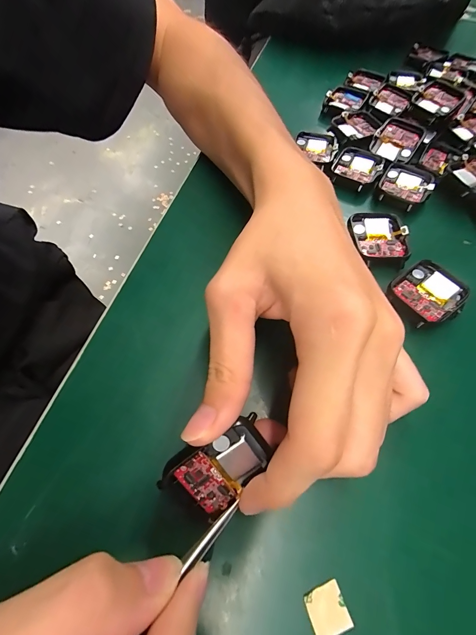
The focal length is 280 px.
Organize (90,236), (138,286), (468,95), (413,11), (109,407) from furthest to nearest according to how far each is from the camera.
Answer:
(90,236)
(413,11)
(468,95)
(138,286)
(109,407)

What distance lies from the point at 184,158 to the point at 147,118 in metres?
0.386

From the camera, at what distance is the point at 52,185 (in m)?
1.368

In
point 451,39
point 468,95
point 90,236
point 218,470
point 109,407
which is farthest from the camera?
point 90,236

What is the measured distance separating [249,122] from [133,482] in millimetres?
215

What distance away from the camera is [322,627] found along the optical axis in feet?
0.365

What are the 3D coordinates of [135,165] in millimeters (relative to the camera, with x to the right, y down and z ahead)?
(-497, -736, 1376)

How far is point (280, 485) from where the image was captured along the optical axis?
0.106m

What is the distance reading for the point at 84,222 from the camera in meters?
1.218

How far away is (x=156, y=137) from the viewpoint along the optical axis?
1558 mm

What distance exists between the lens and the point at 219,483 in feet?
0.406

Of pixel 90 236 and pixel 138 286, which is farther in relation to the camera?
pixel 90 236

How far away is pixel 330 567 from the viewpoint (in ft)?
0.396

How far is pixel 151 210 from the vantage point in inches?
50.06

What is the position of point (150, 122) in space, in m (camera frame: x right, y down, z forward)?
(-0.486, -1.080, 1.574)

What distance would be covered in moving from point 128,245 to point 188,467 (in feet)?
3.954

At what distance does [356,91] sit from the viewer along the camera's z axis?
0.956ft

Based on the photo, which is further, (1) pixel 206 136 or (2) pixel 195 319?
(1) pixel 206 136

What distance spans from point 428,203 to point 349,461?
0.695 ft

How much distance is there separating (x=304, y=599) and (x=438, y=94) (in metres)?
0.385

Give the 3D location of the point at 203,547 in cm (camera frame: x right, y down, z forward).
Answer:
(-1.4, 9.0, 11.1)

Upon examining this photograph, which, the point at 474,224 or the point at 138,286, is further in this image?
the point at 474,224
